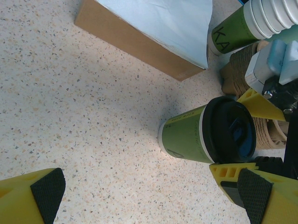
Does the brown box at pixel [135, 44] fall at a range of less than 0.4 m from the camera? yes
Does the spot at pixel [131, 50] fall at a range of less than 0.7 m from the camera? yes
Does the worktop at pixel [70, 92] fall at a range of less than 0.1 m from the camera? no
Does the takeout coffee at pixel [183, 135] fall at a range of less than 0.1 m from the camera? no
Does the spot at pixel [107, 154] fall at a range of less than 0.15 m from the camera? no
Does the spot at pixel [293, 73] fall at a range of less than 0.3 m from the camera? yes
